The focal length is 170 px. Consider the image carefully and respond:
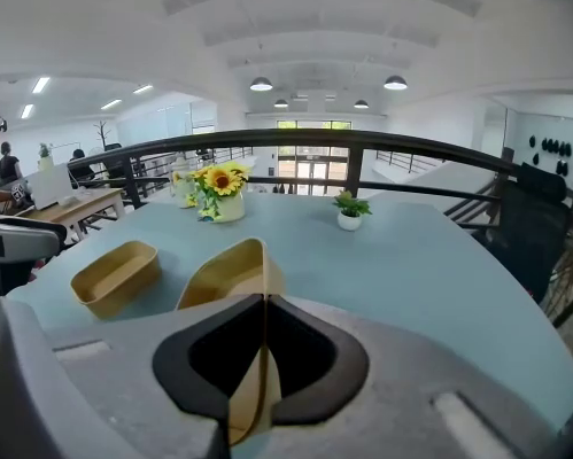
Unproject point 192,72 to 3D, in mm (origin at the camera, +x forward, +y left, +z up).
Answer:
(2633, 2035, 3481)

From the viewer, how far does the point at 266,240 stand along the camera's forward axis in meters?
0.414

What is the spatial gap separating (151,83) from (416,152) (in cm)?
389.7

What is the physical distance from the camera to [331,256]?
368 millimetres

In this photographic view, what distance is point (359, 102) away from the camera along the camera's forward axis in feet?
15.213

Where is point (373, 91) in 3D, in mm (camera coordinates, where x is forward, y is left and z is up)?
(4212, -2844, 4188)

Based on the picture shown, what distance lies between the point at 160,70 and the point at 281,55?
9.797 ft

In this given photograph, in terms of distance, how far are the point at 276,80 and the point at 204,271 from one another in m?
6.161

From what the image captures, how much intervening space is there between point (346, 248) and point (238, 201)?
0.311 meters

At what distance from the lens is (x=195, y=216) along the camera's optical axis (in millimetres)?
512

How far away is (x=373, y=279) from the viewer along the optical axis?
31.0 cm

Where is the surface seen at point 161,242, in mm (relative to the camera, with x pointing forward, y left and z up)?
(377, 314, -40)

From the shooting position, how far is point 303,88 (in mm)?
4532

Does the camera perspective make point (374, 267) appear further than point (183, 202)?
No

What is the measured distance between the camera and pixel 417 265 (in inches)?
13.26

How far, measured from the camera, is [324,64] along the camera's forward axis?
3.574m

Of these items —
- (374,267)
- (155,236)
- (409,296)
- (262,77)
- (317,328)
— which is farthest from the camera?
(262,77)

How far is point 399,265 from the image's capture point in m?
0.340

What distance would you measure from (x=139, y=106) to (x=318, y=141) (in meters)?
6.377

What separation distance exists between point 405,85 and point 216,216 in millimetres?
4622

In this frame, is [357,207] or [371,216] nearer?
[357,207]

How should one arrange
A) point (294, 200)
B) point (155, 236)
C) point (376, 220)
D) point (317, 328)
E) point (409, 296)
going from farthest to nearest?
point (294, 200), point (376, 220), point (155, 236), point (409, 296), point (317, 328)

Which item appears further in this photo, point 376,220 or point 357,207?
point 376,220
